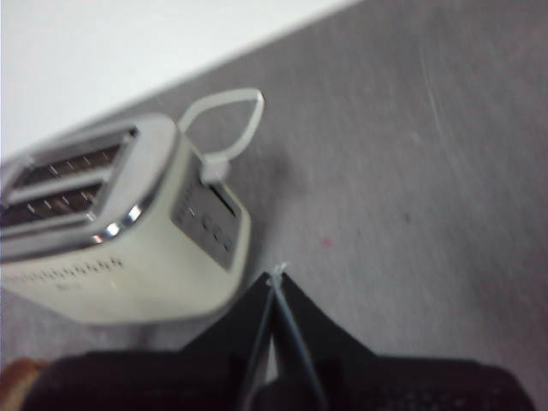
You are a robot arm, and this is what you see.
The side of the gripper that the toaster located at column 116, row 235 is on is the left.
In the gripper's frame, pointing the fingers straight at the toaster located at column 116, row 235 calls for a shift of 0.127m left and 0.059m down.
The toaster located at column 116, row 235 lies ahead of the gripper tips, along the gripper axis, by 0.156m.
